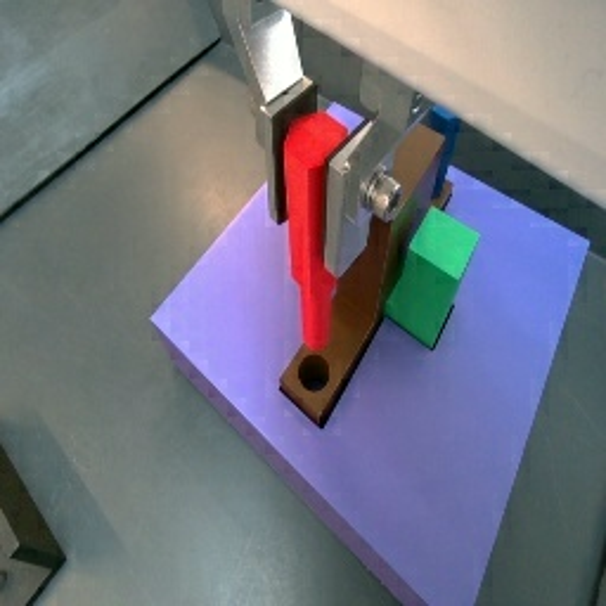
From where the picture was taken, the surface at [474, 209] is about 29 cm away.
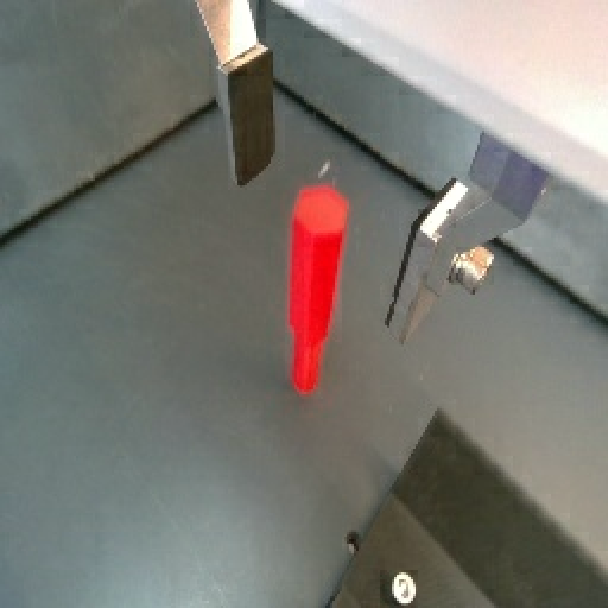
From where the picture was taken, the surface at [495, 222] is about 10 cm away.
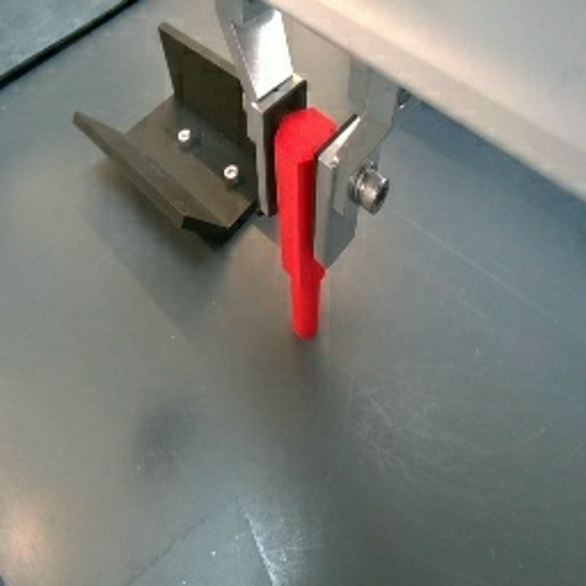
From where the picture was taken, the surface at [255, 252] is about 23 cm away.
